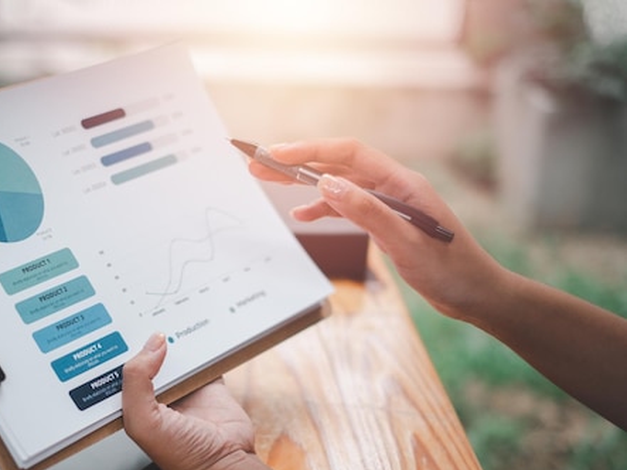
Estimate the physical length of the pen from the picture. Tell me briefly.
It's 161 millimetres long.
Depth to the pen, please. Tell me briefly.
That's 903 millimetres.
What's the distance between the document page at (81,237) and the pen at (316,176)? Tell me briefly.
Looks like 172 millimetres.
